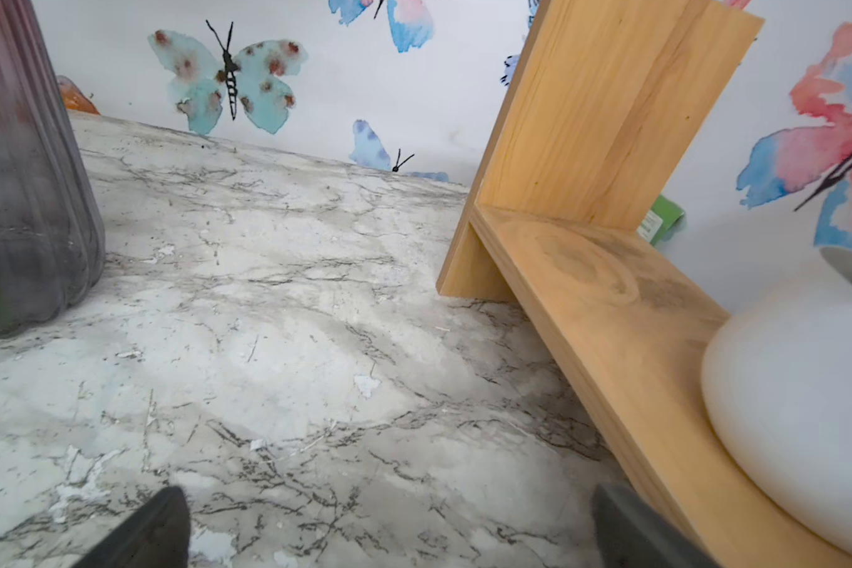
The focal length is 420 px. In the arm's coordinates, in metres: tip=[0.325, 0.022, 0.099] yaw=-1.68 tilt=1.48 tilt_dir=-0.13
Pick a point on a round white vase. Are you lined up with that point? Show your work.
Round white vase: at (843, 422)
Spot straight below the gripper: below the image
Offset right in the image ≈ 0.147 m
Offset up in the image ≈ 0.038 m
Image right, in the arm's axes = (cos(yaw), sin(yaw)) = (cos(-1.68), sin(-1.68)) = (-0.109, -0.994)
Image up, in the arm's axes = (-sin(yaw), cos(yaw)) = (0.994, -0.109)
Move = offset right × image right + offset up × image up = 0.147 × (-0.109, -0.994) + 0.038 × (0.994, -0.109) = (0.022, -0.150) m
Target = tip + move = (0.325, 0.022) + (0.022, -0.150) = (0.347, -0.128) m
Distance to move = √(0.022² + (-0.150)²) = 0.152 m
Lined up (within 0.02 m)? 0.152 ≥ 0.02, so no
